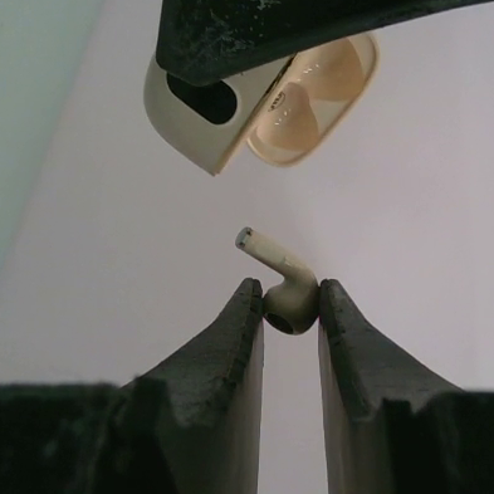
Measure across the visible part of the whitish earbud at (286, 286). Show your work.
True size ≈ 2.6 cm
Edge pixels: (266, 236), (304, 331)
Apparent size = √((304 - 266)² + (331 - 236)²) = 102 px
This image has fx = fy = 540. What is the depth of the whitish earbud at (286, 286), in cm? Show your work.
Depth = focal length × true size / apparent size = 540 × 2.6 / 102 = 13.8 cm
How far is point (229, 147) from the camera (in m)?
0.137
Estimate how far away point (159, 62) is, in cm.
12.2
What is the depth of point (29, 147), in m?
0.630
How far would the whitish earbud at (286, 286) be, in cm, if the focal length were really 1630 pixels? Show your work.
Depth = focal length × true size / apparent size = 1630 × 2.6 / 102 = 41.5 cm
